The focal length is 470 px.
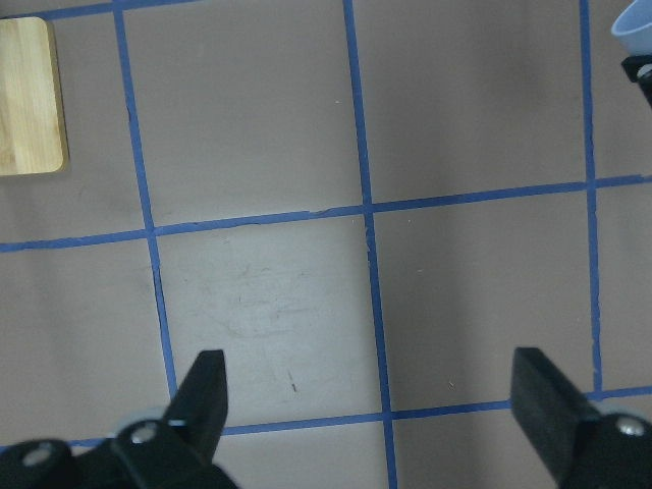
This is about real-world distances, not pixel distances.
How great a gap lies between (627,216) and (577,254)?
68mm

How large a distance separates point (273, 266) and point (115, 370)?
0.21 metres

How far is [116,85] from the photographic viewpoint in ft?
1.68

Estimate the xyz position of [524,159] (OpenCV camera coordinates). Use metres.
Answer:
(0.214, -0.095, 0.518)

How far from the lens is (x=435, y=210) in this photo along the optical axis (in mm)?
519

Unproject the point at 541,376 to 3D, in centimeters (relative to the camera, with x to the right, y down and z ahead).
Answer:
(5.3, 3.3, 11.8)

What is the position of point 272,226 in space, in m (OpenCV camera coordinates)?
(-0.062, -0.022, 0.521)

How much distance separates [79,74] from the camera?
512 mm

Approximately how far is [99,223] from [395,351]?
14.08 inches

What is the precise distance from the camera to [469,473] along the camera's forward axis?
533 millimetres

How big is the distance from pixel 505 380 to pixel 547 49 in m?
0.37

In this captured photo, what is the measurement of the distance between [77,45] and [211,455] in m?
0.53

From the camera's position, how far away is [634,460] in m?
0.09

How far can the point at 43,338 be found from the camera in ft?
1.74

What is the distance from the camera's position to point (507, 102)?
20.32 inches

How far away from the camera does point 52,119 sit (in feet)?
1.66

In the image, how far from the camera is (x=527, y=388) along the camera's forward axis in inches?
5.00
